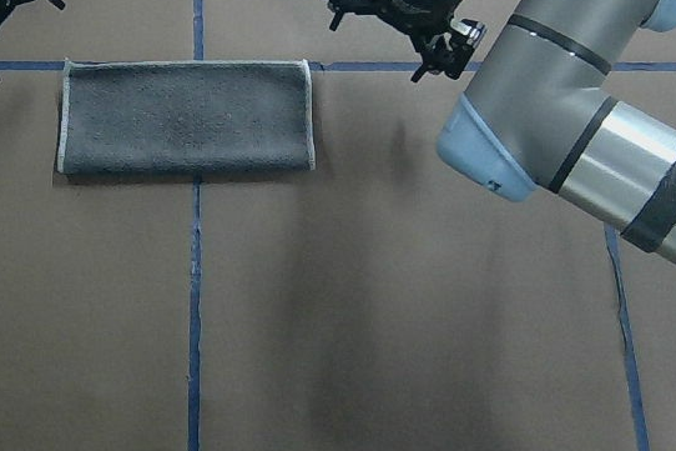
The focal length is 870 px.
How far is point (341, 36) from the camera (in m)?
0.91
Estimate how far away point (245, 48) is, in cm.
90.5
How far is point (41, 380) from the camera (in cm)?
78.7
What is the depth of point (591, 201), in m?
0.57
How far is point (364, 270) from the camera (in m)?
0.82
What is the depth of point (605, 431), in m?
0.77
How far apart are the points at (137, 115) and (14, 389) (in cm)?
28.4
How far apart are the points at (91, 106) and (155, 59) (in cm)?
8.2
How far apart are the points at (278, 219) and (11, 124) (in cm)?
28.2
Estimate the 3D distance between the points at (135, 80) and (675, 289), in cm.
55.5
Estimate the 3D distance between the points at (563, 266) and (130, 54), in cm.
47.3
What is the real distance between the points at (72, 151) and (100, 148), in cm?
2.7
